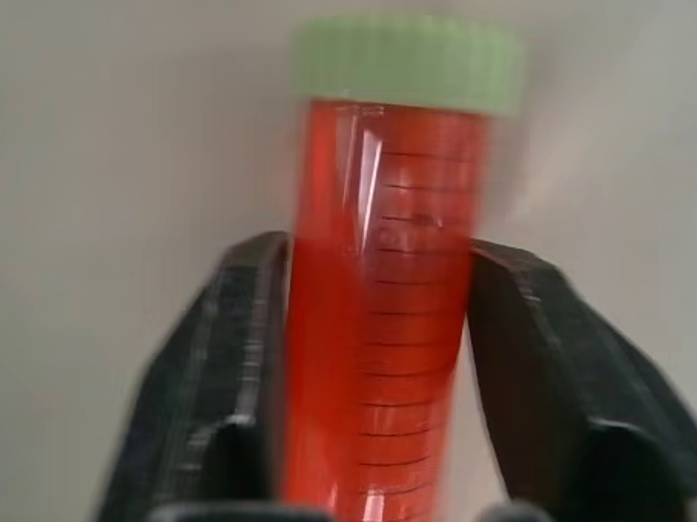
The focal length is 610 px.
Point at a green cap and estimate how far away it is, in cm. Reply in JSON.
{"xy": [403, 60], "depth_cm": 8.2}
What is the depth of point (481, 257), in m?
0.092
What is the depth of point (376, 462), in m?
0.093
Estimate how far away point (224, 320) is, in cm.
7.2
